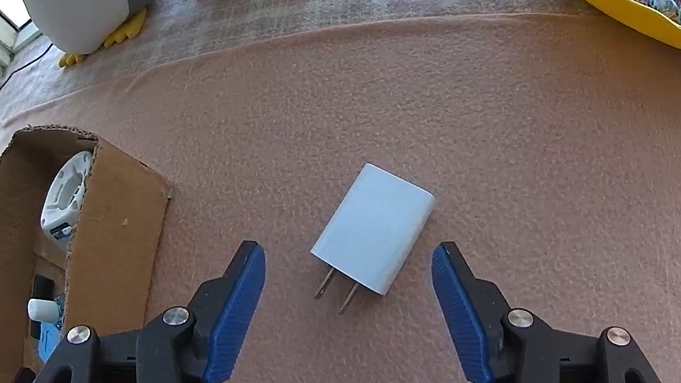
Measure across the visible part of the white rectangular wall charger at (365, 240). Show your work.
Real size ~ 3.5 cm
Opposite edges: (330, 219), (402, 263)
Size in pixels = sqrt((402 - 330)**2 + (263 - 219)**2) = 84 px
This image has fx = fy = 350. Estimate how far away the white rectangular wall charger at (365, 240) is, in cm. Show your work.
Depth = focal length * real size / size in pixels = 350 * 3.5 / 84 = 14.6 cm
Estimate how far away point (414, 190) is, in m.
0.143
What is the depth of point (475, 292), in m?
0.086
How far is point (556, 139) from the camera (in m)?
0.157
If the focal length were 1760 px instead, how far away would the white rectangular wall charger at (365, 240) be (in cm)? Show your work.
Depth = focal length * real size / size in pixels = 1760 * 3.5 / 84 = 73.3 cm
